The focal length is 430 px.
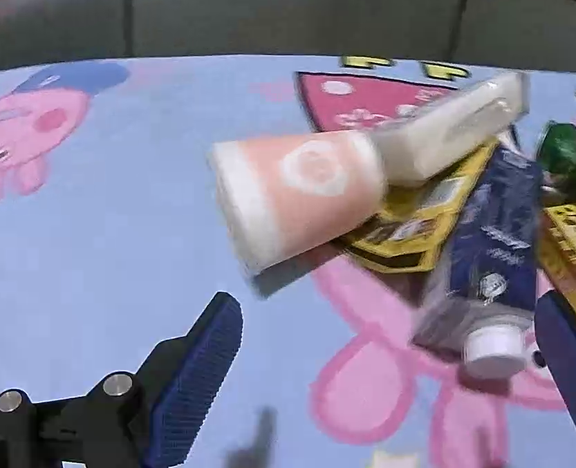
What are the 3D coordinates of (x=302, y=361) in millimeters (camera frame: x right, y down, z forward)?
(5, 57, 185)

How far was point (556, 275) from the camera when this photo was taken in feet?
0.70

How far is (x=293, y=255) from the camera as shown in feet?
0.67

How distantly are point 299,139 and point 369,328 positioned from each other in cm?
10.2

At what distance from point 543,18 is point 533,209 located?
2.465 feet

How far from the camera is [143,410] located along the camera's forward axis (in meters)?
0.07

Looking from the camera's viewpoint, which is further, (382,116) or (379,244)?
(382,116)

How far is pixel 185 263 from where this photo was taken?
21.8 cm

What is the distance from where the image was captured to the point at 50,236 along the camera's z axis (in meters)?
0.22

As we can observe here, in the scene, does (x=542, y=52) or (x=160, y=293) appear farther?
(x=542, y=52)

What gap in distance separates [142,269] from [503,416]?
189 mm

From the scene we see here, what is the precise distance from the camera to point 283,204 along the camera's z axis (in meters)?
0.19

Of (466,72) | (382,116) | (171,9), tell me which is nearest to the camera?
(382,116)

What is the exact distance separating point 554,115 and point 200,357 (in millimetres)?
414

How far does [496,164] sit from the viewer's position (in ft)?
0.67

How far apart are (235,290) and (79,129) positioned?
188 millimetres

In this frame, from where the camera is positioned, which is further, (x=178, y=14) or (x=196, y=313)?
(x=178, y=14)

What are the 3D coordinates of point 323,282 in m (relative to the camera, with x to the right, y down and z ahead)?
(0.017, 0.025, 0.215)

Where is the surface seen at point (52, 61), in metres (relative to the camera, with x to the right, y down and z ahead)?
(-0.366, -0.233, 0.527)

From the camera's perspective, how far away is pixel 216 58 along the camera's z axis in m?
0.38

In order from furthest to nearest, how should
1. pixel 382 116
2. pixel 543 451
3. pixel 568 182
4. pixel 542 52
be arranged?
1. pixel 542 52
2. pixel 382 116
3. pixel 568 182
4. pixel 543 451

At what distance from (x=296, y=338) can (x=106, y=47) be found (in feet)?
1.84

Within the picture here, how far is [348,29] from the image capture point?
74.8 centimetres
